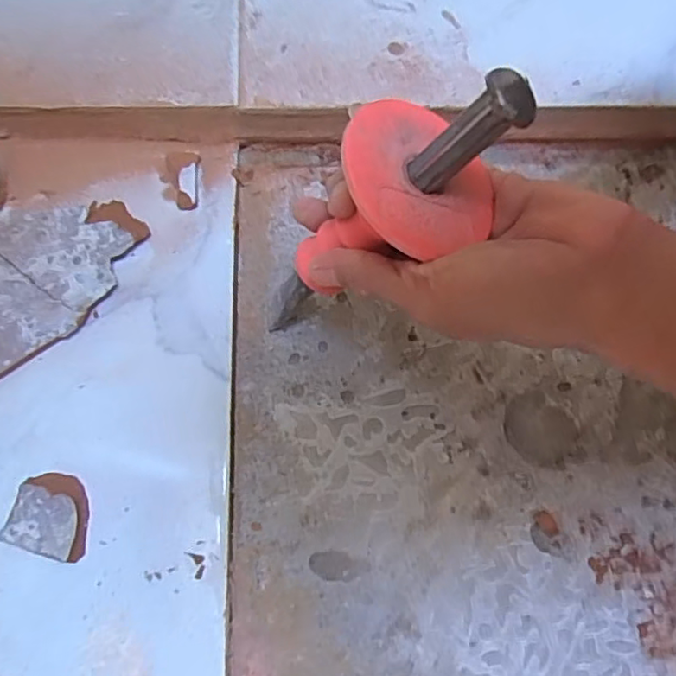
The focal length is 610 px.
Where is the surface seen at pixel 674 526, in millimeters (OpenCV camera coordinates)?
(200, 112, 368)

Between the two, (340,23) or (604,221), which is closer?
(604,221)

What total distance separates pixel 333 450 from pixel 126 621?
0.148 metres

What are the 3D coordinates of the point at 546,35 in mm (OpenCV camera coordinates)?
(145, -211, 428)

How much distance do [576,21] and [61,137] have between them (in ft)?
1.197

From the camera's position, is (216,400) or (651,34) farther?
(651,34)

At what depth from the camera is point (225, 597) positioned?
0.339 meters

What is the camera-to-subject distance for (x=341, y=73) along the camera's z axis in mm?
404

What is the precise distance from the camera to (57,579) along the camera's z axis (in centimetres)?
33.4

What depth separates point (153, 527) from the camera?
0.347 metres

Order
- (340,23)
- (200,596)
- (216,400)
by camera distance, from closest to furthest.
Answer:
1. (200,596)
2. (216,400)
3. (340,23)

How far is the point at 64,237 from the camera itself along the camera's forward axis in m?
0.383

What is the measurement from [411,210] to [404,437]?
167mm

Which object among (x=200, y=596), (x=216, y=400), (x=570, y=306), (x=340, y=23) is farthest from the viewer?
(x=340, y=23)

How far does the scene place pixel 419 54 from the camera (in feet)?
1.357

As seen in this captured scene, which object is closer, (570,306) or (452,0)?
(570,306)

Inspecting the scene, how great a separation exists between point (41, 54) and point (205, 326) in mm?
208

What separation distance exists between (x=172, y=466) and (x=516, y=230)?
23.2 centimetres

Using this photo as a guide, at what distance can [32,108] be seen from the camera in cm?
38.4

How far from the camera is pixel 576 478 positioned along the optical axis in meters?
0.374

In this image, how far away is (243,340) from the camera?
1.276ft

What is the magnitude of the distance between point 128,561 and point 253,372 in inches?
5.13

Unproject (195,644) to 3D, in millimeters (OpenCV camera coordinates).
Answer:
(-78, 167, 331)
